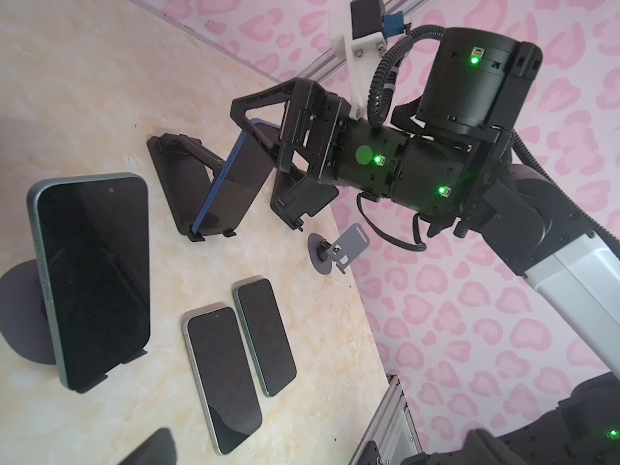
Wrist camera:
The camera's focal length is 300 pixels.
[request] Estimate how far the dark stand seen at x=17, y=296 sits to the left or right of the gripper tips.
[reply] Left by 22.6 centimeters.
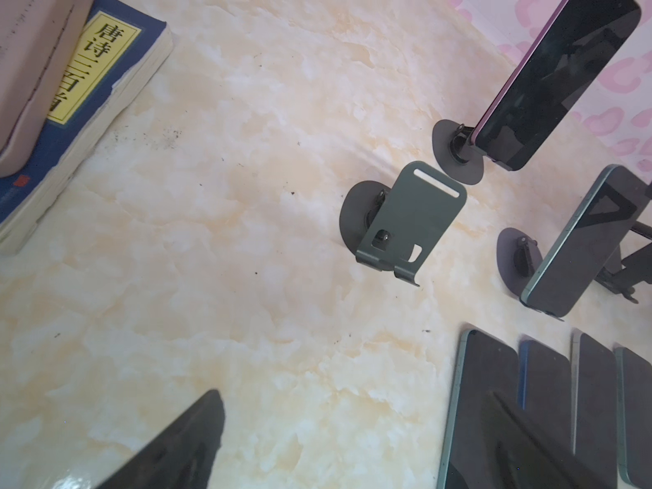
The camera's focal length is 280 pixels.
[request] Estimate how far the dark phone seen at x=586, y=29 sits to the left or right of the gripper tips.
[reply] Right by 20.4 centimeters.
